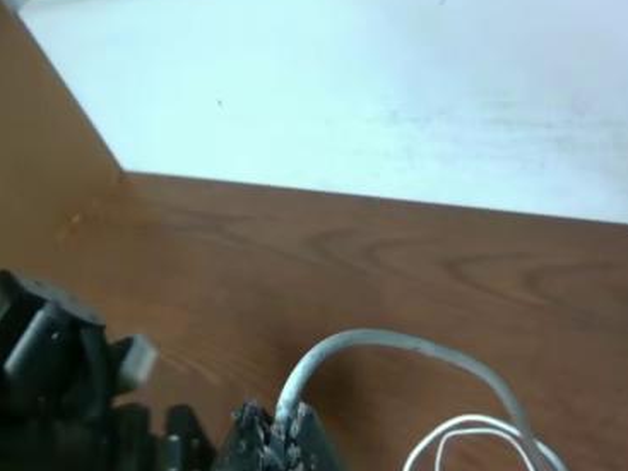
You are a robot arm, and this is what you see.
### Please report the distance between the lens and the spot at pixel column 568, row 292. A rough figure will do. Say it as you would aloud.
sixty-four centimetres

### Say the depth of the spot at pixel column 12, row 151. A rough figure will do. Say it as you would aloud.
ninety-two centimetres

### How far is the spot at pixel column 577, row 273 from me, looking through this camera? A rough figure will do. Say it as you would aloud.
sixty-five centimetres

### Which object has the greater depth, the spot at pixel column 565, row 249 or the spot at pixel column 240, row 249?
the spot at pixel column 240, row 249

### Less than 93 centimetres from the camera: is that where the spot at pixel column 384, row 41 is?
yes

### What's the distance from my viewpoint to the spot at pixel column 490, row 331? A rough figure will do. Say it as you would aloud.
sixty-three centimetres

